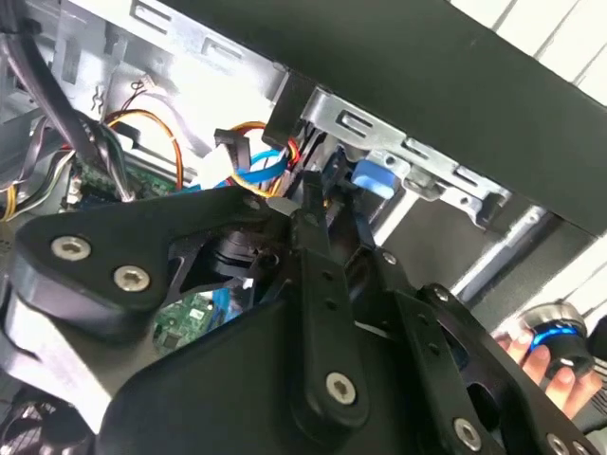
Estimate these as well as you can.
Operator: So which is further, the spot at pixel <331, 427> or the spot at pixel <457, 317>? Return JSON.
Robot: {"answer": "spot at pixel <457, 317>"}
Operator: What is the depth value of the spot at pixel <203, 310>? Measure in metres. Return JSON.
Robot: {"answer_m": 0.384}
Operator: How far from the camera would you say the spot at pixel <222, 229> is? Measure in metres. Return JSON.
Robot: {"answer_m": 0.097}
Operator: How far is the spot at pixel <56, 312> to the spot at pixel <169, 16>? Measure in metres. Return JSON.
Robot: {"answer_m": 0.087}
